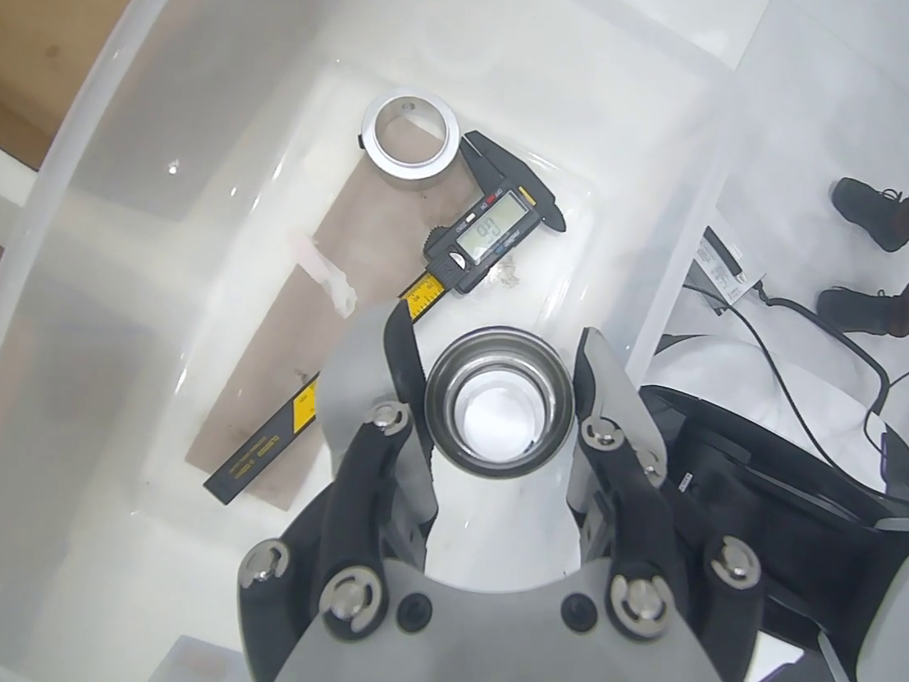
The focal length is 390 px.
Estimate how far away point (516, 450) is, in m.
0.113
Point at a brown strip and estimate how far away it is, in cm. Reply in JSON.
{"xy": [308, 312], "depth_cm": 20.7}
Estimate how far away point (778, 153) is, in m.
1.024
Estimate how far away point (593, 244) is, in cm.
23.0
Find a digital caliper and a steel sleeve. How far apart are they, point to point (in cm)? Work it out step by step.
Digital caliper: at (488, 225), depth ≈ 20.5 cm
Steel sleeve: at (451, 418), depth ≈ 11.3 cm
Offset in the image plane ≈ 8.2 cm
Depth offset = 20.5 - 11.3 = 9.2 cm
Distance = sqrt(offset in the image plane^2 + depth offset^2) = sqrt(8.2^2 + 9.2^2) = 12.3 cm
